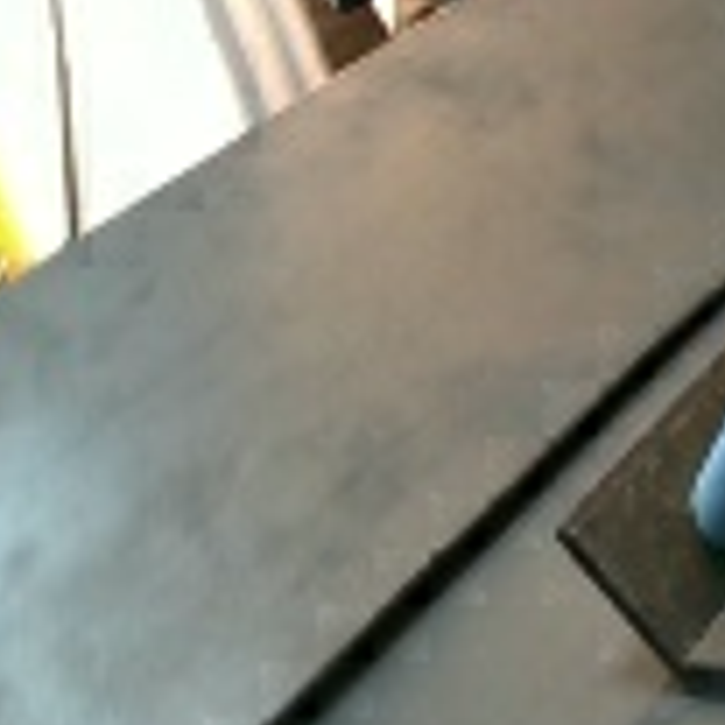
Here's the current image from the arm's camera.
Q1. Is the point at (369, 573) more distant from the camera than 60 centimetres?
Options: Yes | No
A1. No

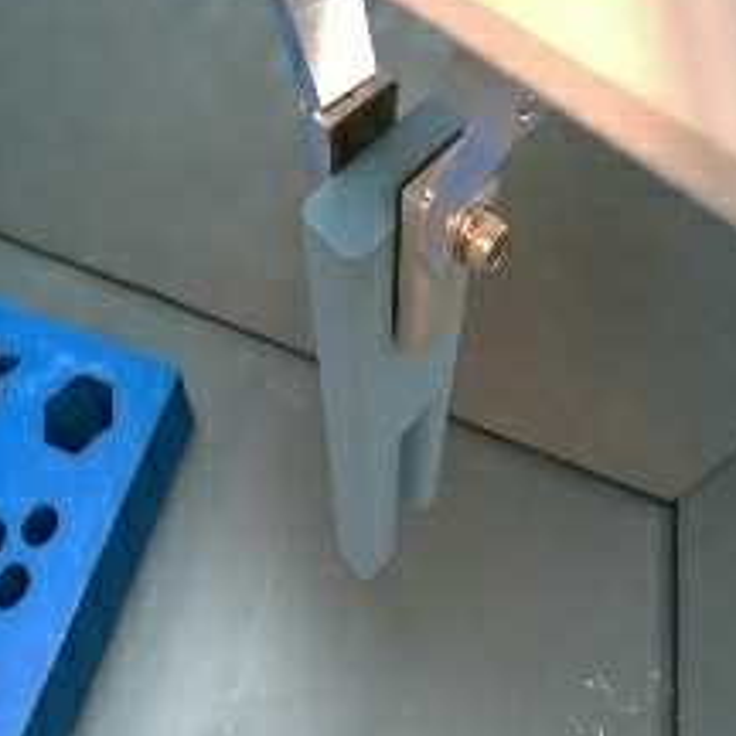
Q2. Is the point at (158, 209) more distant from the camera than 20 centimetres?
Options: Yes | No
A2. Yes

